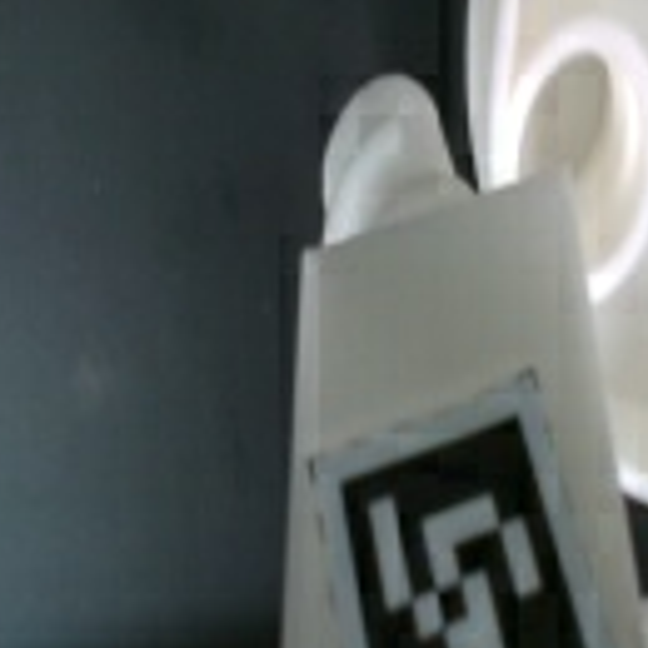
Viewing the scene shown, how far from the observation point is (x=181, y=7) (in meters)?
0.17

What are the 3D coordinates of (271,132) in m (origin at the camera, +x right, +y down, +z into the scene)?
(-0.011, -0.024, 0.179)

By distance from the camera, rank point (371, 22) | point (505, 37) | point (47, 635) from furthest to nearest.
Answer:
point (47, 635)
point (371, 22)
point (505, 37)

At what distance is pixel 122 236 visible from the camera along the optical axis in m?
0.19

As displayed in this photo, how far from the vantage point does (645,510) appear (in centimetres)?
20.1

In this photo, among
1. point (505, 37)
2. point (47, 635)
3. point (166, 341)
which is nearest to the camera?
point (505, 37)

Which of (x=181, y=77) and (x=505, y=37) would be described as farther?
(x=181, y=77)

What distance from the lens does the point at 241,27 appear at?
0.569 ft

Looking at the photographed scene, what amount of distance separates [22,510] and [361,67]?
0.11 m

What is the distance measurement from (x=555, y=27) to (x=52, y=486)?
0.447 ft

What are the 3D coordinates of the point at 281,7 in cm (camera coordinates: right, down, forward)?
(-0.9, -3.8, 17.2)

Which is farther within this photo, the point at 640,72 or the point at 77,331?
the point at 77,331

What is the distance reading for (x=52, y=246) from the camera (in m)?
0.19

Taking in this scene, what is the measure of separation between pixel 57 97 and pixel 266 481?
0.07m

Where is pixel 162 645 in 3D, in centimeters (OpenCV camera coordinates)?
(-4.3, 4.9, 21.5)

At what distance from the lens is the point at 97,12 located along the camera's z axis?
0.17 meters

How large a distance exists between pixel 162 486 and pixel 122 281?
3.2cm

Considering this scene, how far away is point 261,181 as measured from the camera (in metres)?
0.18

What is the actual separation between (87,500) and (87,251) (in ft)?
0.13

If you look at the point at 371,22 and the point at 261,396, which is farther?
the point at 261,396

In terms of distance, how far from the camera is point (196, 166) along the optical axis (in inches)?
7.15

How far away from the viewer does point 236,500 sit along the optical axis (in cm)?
20.3

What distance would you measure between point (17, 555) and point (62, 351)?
0.121ft
